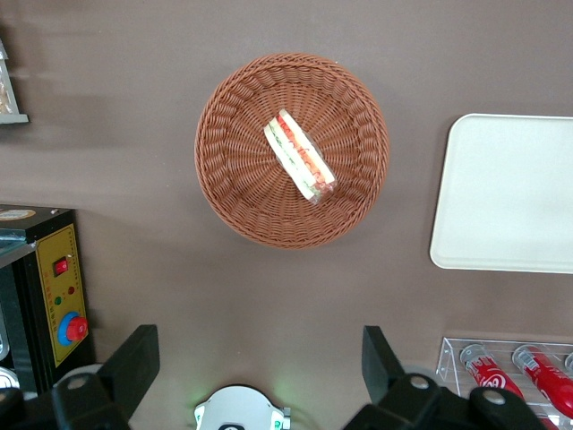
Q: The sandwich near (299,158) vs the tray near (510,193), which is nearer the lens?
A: That would be the sandwich.
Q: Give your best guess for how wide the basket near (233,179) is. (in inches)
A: It measures about 11.5 in.
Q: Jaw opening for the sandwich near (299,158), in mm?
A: Best guess: 52 mm.
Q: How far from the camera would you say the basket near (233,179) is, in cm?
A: Close to 58.0 cm.
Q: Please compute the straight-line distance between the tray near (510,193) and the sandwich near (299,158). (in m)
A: I'd say 0.375 m.
